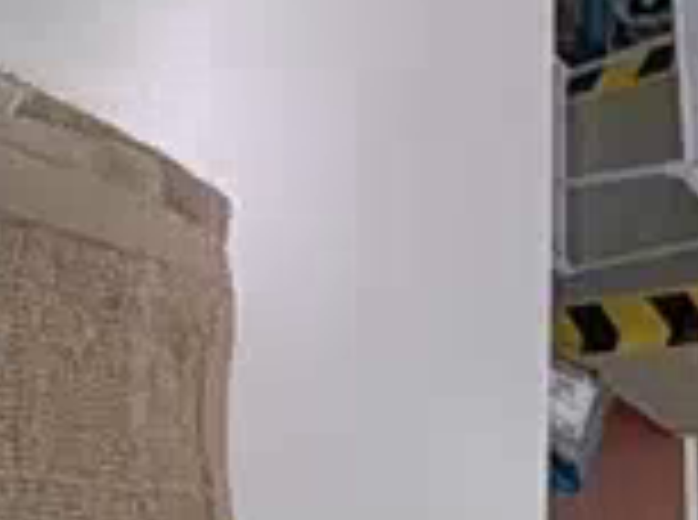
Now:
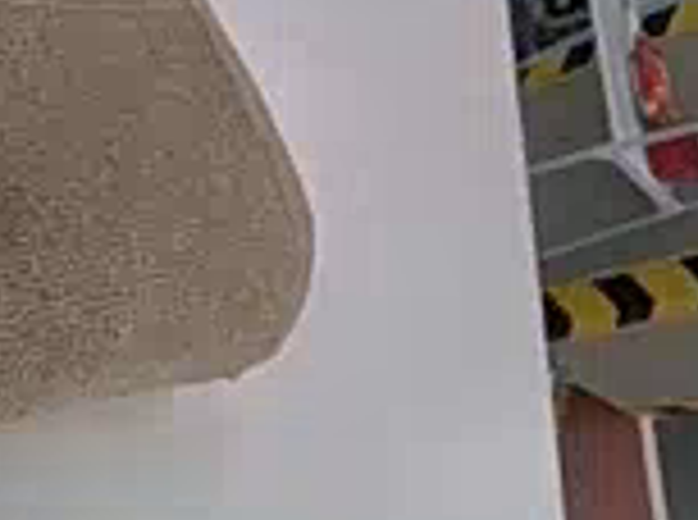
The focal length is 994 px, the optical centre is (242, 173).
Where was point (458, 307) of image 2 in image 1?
[450, 435]
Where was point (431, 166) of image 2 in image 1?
[437, 268]
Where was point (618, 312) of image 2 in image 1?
[670, 331]
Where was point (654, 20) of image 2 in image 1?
out of view
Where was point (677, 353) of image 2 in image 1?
out of view
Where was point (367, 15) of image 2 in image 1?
[381, 92]
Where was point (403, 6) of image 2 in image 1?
[428, 78]
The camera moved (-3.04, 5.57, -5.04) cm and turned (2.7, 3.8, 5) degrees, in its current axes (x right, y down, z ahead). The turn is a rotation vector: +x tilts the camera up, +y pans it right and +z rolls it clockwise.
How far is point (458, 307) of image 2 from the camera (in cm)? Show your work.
Same point in image 1: (450, 435)
Lens distortion: small
Without the rotation = (450, 435) rotated by (-2.7, -3.8, -5) degrees = (408, 466)
Disparity in y = 466 - 307 = 159 px
Pixels from centre = 466 - 173 = 293 px
Depth = (focal length · move down - pixels from centre · move ahead) / disparity = (994 · 5.57 - 293 · (-5.04)) / 159 = (5536.58 - (-1476.72)) / 159 = 7013.3 / 159 = 44.1 cm
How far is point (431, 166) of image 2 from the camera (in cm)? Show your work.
Same point in image 1: (437, 268)
Lens distortion: small
Without the rotation = (437, 268) rotated by (-2.7, -3.8, -5) degrees = (380, 300)
Disparity in y = 300 - 166 = 134 px
Pixels from centre = 300 - 173 = 127 px
Depth = (focal length · move down - pixels from centre · move ahead) / disparity = (994 · 5.57 - 127 · (-5.04)) / 134 = (5536.58 - (-640.08)) / 134 = 6176.66 / 134 = 46.1 cm
